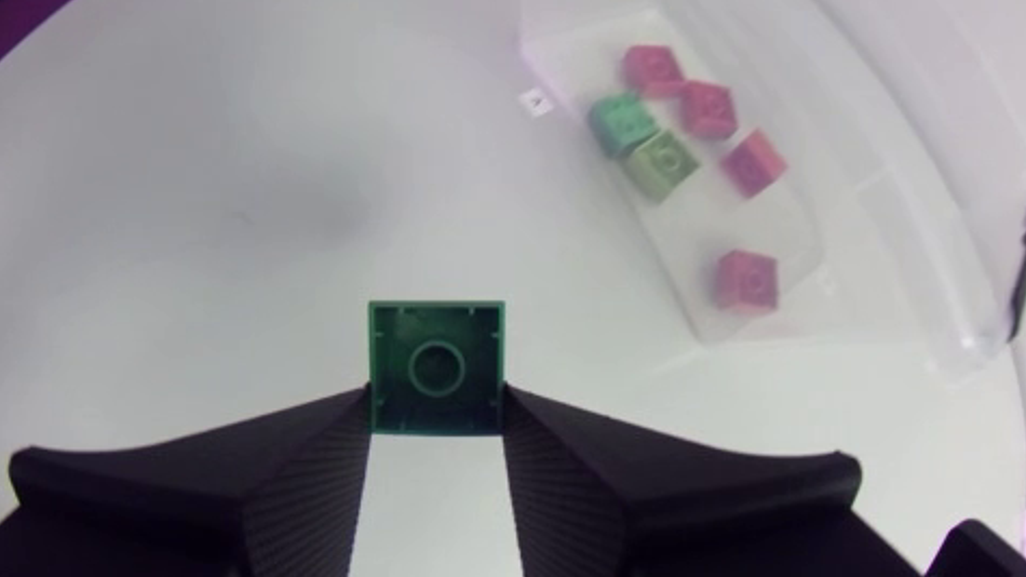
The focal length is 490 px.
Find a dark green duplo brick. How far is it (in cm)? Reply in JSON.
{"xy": [437, 366], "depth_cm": 10.7}
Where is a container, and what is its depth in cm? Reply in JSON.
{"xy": [852, 212], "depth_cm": 10.6}
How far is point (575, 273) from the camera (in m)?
0.258
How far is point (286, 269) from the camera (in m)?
0.257
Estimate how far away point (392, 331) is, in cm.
10.8
